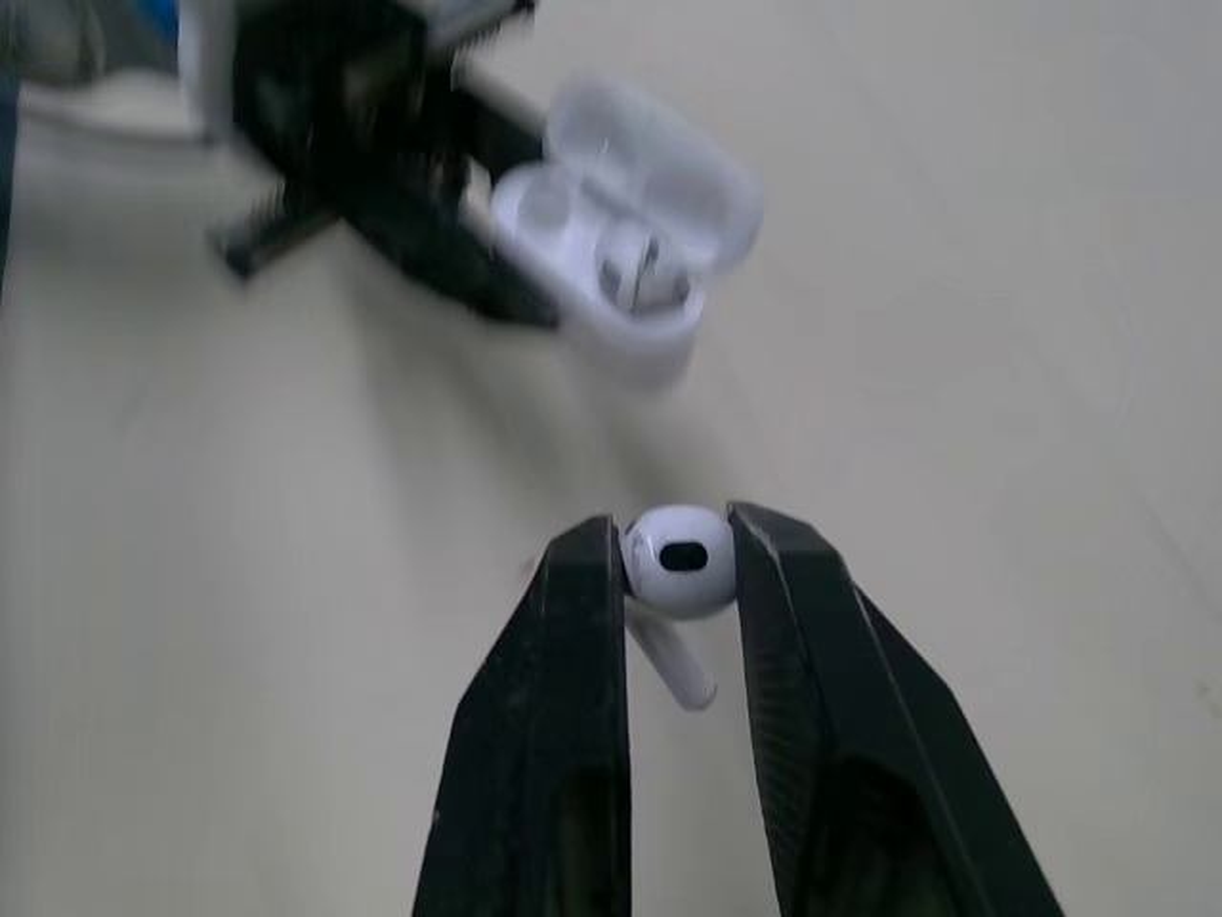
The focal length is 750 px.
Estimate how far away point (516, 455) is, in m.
0.277
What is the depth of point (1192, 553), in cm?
28.6
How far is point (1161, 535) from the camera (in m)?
0.288
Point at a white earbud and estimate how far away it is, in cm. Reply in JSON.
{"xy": [676, 549], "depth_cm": 9.5}
